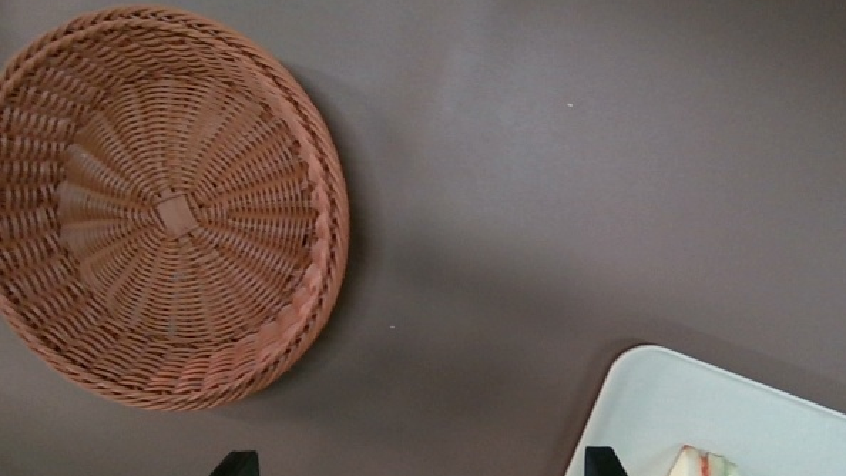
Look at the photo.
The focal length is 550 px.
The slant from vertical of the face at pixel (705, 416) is 90 degrees.
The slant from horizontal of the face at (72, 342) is 60 degrees.
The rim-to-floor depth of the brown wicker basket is 4.6 cm.
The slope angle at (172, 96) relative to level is 3 degrees.
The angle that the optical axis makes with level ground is 79 degrees.
